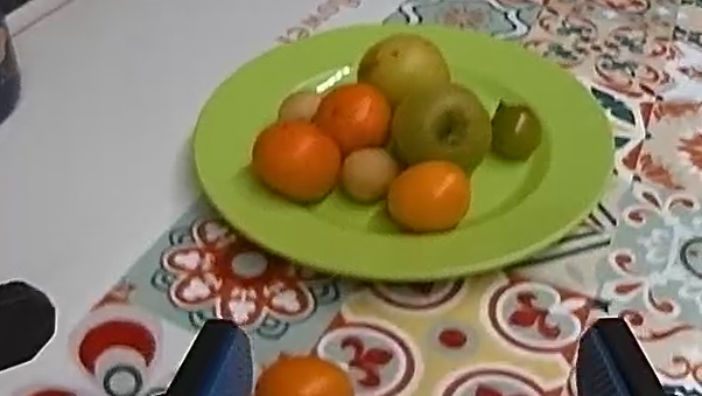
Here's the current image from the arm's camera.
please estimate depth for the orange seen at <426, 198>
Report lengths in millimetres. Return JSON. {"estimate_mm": 320}
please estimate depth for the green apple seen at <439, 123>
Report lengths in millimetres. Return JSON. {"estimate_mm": 339}
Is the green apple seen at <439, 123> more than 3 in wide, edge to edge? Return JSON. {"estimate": false}
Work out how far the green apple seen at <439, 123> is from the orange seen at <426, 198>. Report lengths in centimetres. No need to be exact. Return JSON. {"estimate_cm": 4}
